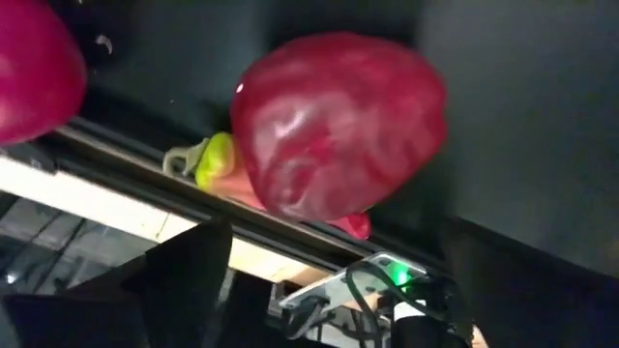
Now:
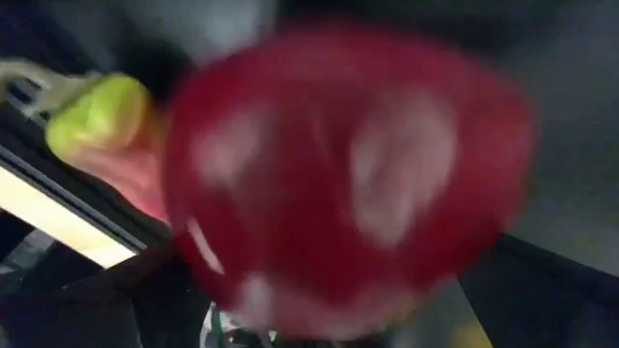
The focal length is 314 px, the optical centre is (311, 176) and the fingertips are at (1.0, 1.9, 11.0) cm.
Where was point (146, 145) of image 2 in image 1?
[239, 165]
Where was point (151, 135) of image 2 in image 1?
[240, 159]
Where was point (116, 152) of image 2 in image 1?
[228, 175]
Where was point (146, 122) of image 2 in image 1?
[236, 153]
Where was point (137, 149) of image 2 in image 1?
[237, 169]
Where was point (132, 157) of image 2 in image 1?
[237, 174]
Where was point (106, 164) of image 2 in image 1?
[228, 185]
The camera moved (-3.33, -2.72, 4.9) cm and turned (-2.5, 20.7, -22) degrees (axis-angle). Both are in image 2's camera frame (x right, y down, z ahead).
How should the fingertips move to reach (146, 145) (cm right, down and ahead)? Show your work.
Same point in image 1: (239, 165)
Lens distortion: small
Without the rotation = (239, 165) rotated by (2.5, -20.7, 22) degrees = (120, 94)
Parallax in y = 94 - 145 = -51 px
Pixels from centre = 94 - 176 = -82 px
Depth = (focal length * move down - pixels from centre * move ahead) / parallax = (314 * (-2.72) - (-82) * 4.9) / (-51) = (-854.08 - (-401.8)) / (-51) = -452.28 / (-51) = 8.9 cm
Right of the camera = (x - centre x) * depth / focal length = (146 - 311) * 8.9 / 314 = -4.7 cm
Down from the camera = (y - centre y) * depth / focal length = (145 - 176) * 8.9 / 314 = -0.9 cm
Offset = (right, down, depth) - fingertips = (-4.7, -0.9, 8.9) - (1.0, 1.9, 11.0) = (-5.7, -2.8, -2.1) cm
Between the fingers? no
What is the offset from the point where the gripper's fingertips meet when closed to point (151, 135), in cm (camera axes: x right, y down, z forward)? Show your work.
Same point in image 1: (240, 159)
Lens distortion: small
Without the rotation = (240, 159) rotated by (2.5, -20.7, 22) degrees = (124, 88)
Parallax in y = 88 - 135 = -47 px
Pixels from centre = 88 - 176 = -88 px
Depth = (focal length * move down - pixels from centre * move ahead) / parallax = (314 * (-2.72) - (-88) * 4.9) / (-47) = (-854.08 - (-431.2)) / (-47) = -422.88 / (-47) = 9.0 cm
Right of the camera = (x - centre x) * depth / focal length = (151 - 311) * 9.0 / 314 = -4.6 cm
Down from the camera = (y - centre y) * depth / focal length = (135 - 176) * 9.0 / 314 = -1.2 cm
Offset = (right, down, depth) - fingertips = (-4.6, -1.2, 9.0) - (1.0, 1.9, 11.0) = (-5.6, -3.1, -2.0) cm
Between the fingers? no
